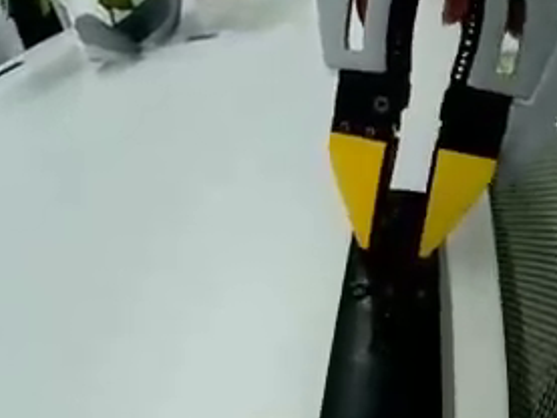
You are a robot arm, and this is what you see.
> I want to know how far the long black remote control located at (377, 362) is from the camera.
0.140 metres.
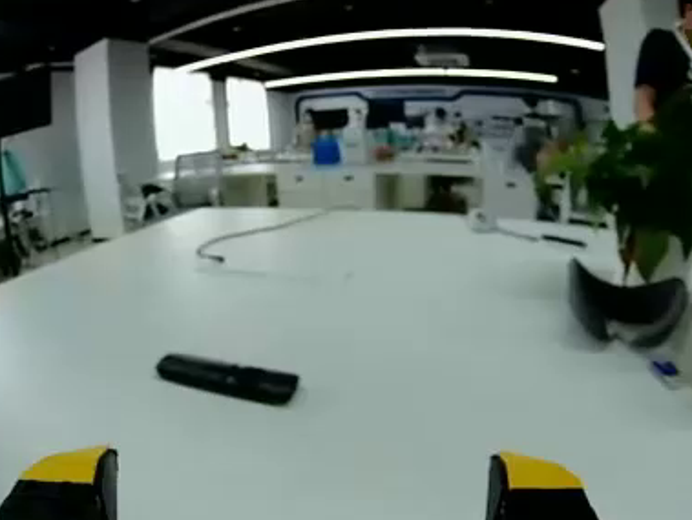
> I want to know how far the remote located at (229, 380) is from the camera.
0.335 metres.
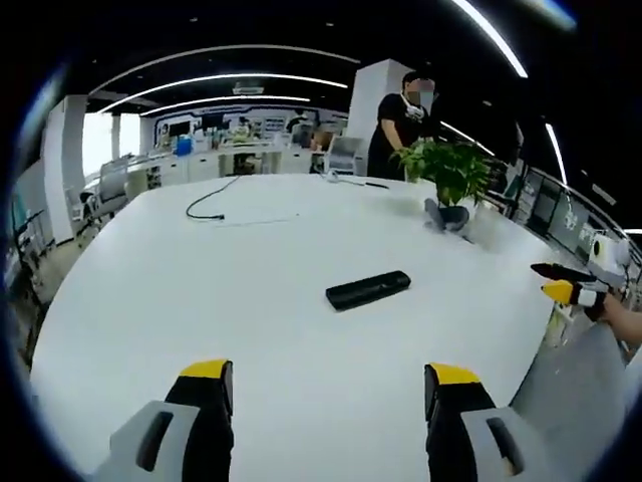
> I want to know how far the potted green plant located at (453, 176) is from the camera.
0.583 metres.
